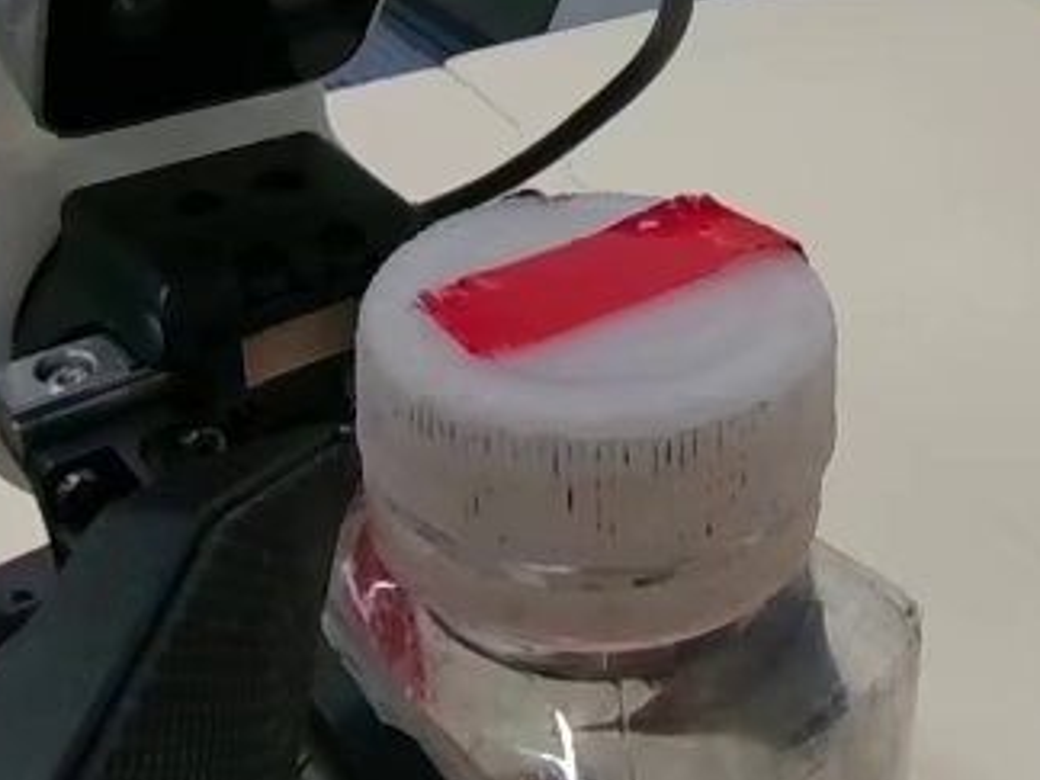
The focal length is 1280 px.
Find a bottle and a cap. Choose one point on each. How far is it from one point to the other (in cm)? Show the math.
Bottle: at (592, 598), depth ≈ 10.2 cm
Cap: at (605, 486), depth ≈ 9.6 cm
Offset in the image plane ≈ 1.0 cm
Depth offset = 10.2 - 9.6 = 0.6 cm
Total distance = sqrt(offset in the image plane^2 + depth offset^2) = sqrt(1.0^2 + 0.6^2) = 1.2 cm
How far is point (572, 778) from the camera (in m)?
0.112
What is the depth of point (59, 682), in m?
0.064
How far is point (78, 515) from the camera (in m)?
0.144
